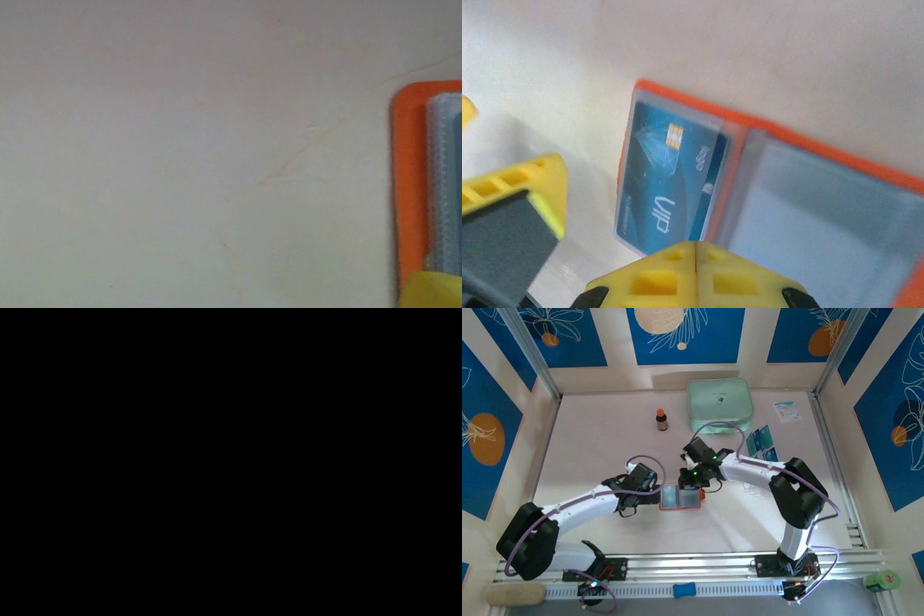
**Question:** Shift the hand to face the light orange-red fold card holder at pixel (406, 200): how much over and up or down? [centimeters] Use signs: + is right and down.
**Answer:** [+6.5, -0.1]

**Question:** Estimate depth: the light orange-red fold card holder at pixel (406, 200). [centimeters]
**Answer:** 12.5

